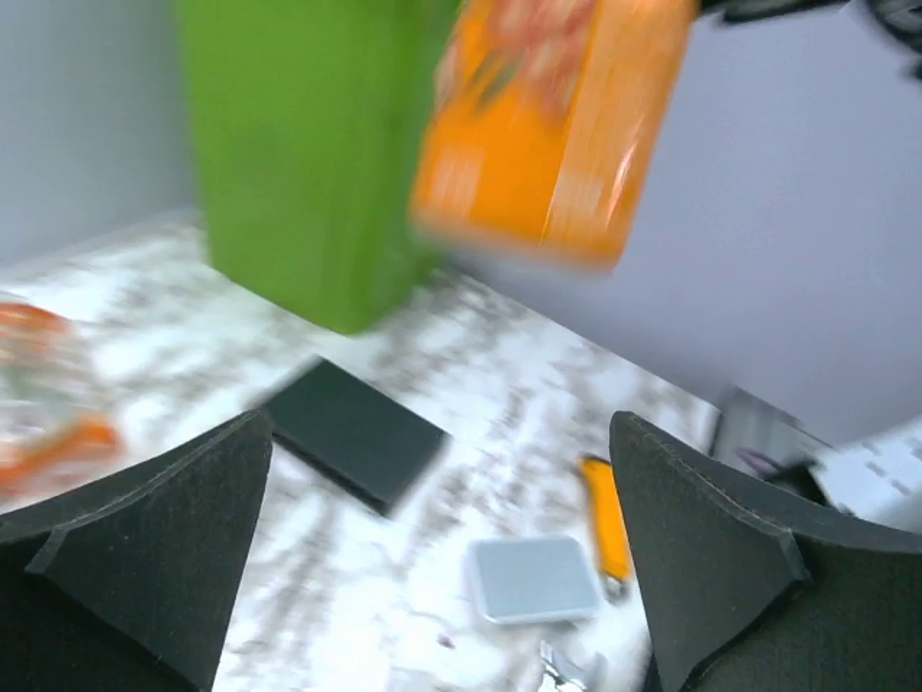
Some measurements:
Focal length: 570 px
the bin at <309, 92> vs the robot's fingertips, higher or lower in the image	higher
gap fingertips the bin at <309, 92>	43 centimetres
